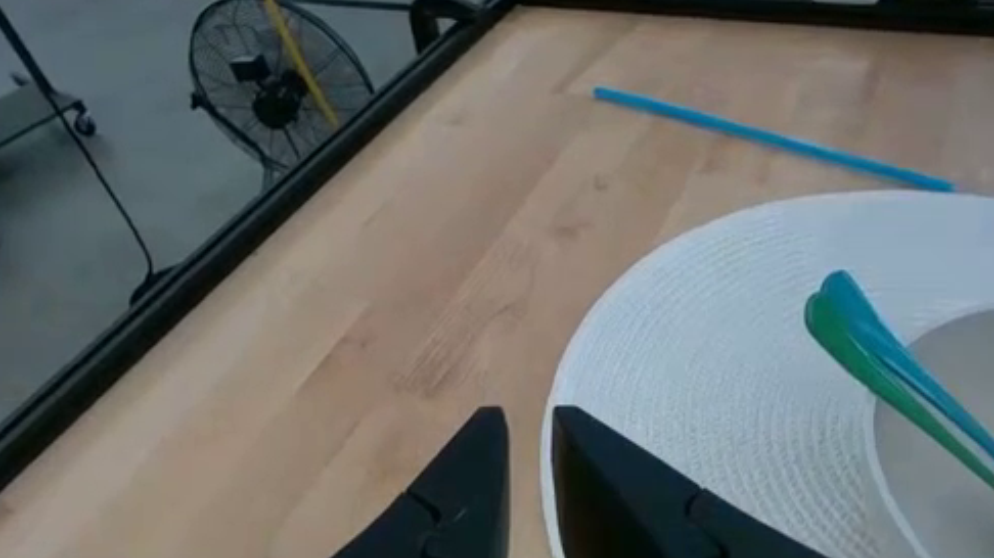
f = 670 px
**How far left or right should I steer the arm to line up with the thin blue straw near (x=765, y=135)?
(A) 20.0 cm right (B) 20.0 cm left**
A

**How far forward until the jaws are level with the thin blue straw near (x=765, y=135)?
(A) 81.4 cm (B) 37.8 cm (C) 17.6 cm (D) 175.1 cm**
B

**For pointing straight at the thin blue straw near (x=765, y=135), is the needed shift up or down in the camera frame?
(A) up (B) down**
A

